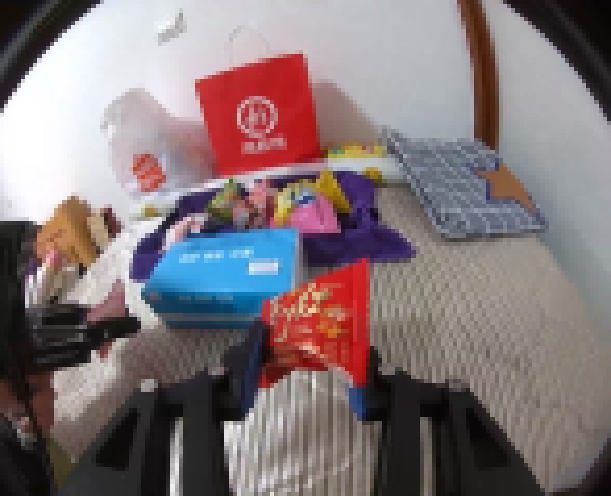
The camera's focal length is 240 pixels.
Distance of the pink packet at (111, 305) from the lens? Its depth is about 5.9 in.
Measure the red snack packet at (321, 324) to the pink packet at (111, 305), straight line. Estimated: 7.1 in.
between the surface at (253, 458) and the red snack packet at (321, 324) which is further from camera The surface at (253, 458) is deeper.
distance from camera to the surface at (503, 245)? About 9.4 in.
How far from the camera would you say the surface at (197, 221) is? 13.4 in, roughly.
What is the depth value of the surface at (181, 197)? I'd say 16.4 in.
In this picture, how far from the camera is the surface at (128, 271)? Around 12.8 in.
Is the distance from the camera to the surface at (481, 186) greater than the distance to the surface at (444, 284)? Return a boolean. True
